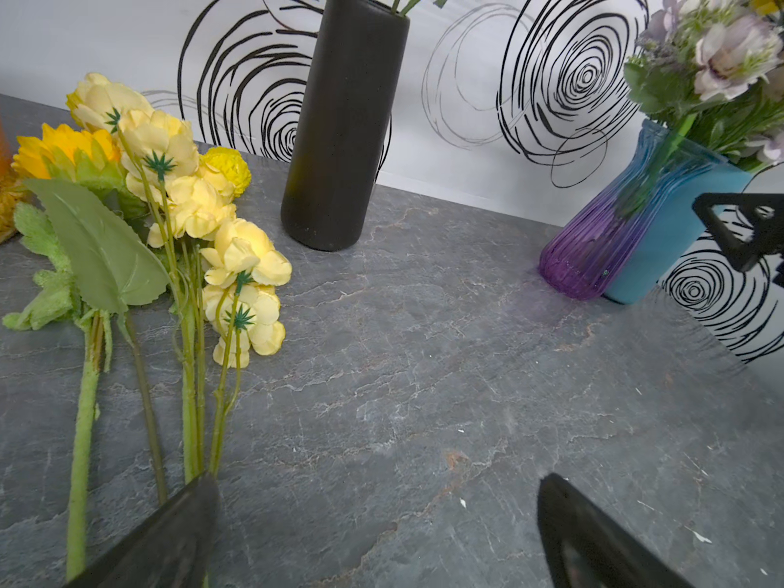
In the wrist camera view, aligning the jaws with the black vase seen at (361, 37) takes a move of 1.4 centimetres left and 14.2 centimetres up.
The three-part move needed to put the fingertips on the yellow carnation seen at (224, 158) is 16.9 centimetres left, 5.3 centimetres up and 32.1 centimetres forward.
The camera depth at the black vase seen at (361, 37) is 26.0 centimetres.
